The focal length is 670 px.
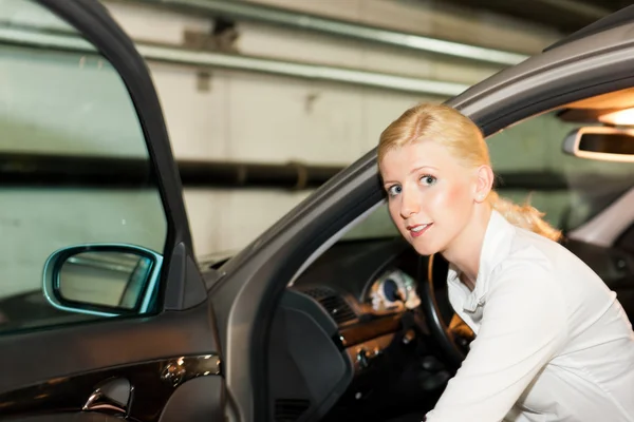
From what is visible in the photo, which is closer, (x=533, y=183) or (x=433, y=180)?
(x=433, y=180)

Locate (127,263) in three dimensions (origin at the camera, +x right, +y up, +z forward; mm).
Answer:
(-458, -126, 1611)

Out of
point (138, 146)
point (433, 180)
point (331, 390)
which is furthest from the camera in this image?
point (331, 390)

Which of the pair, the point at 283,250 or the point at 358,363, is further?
the point at 358,363

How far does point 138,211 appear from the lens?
162 centimetres

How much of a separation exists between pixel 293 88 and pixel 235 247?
1.21m

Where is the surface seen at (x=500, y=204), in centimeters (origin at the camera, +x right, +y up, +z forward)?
(39, 1, 142)

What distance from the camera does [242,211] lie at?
4590mm

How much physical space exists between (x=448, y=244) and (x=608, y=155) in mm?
976

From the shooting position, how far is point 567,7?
5.43 meters

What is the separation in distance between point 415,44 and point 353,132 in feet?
2.73

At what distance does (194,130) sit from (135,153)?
277cm

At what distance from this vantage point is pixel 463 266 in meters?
1.36

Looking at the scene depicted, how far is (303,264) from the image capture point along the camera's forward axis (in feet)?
5.71

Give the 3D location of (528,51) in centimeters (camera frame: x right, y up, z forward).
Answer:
(192, 145, 604)

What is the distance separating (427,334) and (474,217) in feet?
3.36

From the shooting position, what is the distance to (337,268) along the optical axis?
2256 mm

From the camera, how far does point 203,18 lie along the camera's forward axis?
4246 millimetres

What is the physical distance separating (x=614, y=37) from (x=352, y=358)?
120cm

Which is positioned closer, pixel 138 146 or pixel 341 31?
pixel 138 146

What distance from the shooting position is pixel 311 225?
5.36 ft

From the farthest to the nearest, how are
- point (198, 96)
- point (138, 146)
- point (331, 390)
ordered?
point (198, 96)
point (331, 390)
point (138, 146)

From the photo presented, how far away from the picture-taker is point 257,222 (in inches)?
185
